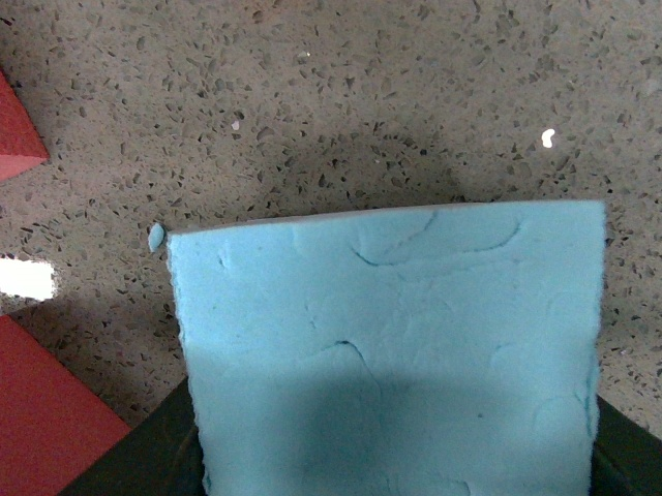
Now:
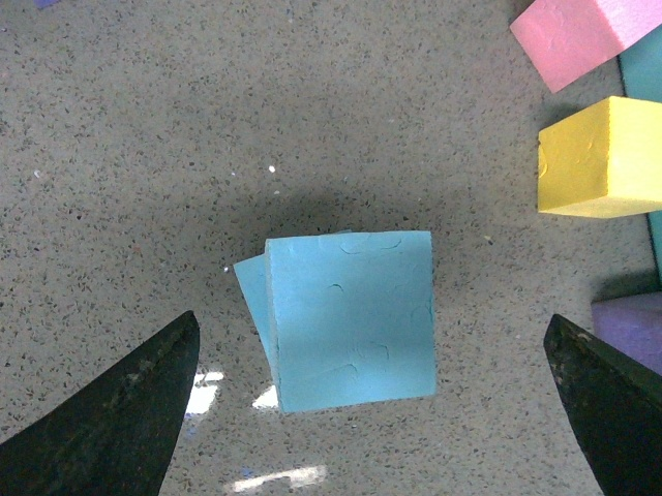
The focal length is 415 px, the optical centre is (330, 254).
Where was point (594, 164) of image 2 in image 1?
out of view
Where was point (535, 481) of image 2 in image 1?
out of view
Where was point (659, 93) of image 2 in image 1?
out of view
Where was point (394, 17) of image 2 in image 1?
out of view
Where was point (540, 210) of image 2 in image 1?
out of view
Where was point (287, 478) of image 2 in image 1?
out of view
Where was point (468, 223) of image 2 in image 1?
out of view
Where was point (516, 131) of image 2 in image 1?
out of view
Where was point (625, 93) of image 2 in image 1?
out of view
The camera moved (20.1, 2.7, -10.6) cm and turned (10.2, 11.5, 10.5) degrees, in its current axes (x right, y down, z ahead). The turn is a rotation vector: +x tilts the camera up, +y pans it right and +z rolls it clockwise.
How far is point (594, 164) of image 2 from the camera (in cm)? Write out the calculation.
Same point in image 1: out of view, so can't triangulate
Depth by eye ≈ 24.3 cm
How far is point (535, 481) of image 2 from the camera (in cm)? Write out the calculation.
Same point in image 1: out of view, so can't triangulate
Depth by eye ≈ 27.3 cm
